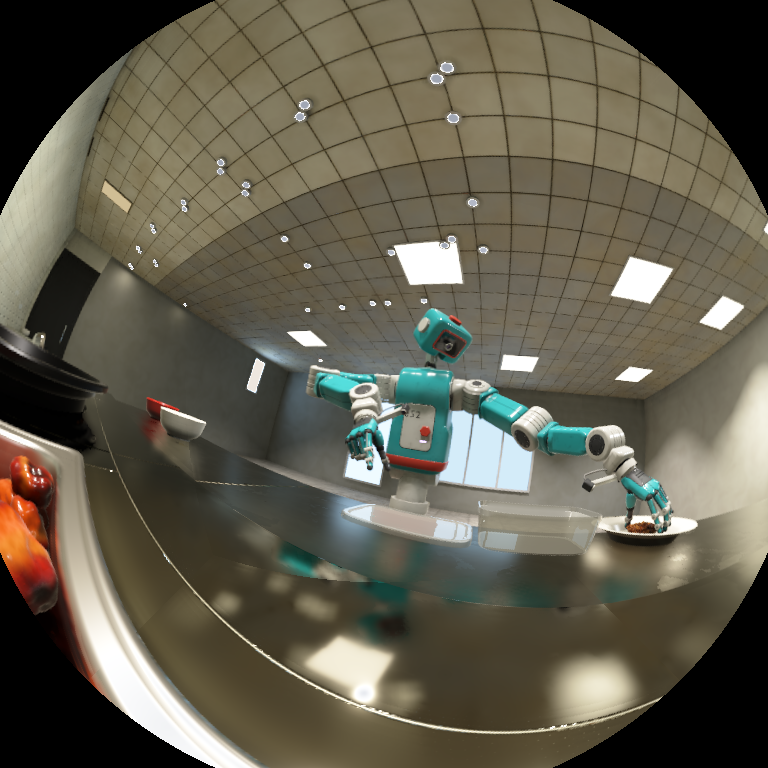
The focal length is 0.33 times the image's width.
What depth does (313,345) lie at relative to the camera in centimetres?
477.6

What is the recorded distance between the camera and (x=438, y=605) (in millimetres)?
96

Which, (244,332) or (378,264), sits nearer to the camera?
(378,264)

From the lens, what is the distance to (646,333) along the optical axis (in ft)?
6.297

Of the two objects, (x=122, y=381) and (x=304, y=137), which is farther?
(x=122, y=381)

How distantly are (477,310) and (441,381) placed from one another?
241.3 centimetres

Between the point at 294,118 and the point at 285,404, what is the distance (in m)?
6.686

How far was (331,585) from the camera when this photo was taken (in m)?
0.104

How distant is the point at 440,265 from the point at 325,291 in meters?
1.507

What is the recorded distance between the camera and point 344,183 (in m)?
1.488

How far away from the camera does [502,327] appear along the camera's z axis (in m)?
2.930

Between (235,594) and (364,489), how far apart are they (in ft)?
18.447

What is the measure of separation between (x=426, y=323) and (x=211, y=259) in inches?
129.86

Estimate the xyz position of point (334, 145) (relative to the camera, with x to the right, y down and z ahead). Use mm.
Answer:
(-339, -1634, 1159)

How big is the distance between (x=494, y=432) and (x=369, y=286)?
3.720m

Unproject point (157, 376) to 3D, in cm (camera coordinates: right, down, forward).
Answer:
(-438.6, -14.5, 350.7)

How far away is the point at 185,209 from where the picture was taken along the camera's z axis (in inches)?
62.65

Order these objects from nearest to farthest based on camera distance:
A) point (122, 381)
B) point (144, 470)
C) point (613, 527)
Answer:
1. point (144, 470)
2. point (613, 527)
3. point (122, 381)

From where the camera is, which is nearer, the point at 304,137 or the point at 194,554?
the point at 194,554

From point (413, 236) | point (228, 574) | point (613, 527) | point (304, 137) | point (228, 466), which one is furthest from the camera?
point (413, 236)

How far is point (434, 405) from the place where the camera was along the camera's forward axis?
2.251ft

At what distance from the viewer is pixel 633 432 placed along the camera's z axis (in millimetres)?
3467

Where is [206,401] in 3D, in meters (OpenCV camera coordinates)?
(-3.951, 0.389, 4.660)
